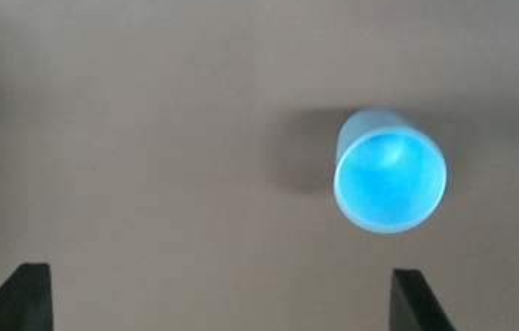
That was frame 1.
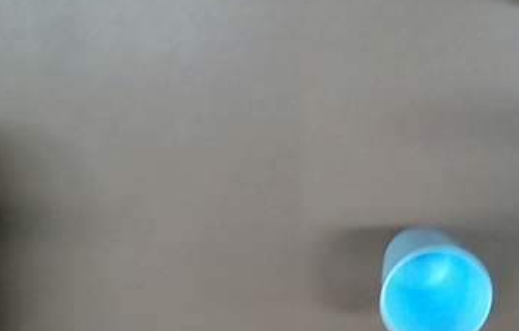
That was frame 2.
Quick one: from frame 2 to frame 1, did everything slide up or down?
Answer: Up
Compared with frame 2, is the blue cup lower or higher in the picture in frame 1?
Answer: Higher
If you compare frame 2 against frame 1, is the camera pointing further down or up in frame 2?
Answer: Up
